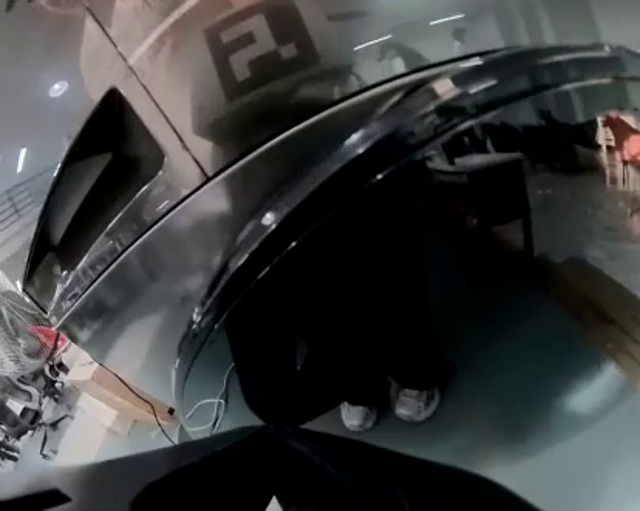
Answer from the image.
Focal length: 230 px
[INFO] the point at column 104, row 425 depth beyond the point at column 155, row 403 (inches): 6.5
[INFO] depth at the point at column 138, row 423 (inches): 32.7
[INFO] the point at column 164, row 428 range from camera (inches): 29.4
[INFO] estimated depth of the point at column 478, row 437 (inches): 9.3
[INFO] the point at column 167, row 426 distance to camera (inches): 29.5
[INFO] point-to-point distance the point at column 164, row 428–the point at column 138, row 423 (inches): 12.1
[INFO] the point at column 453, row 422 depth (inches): 10.1
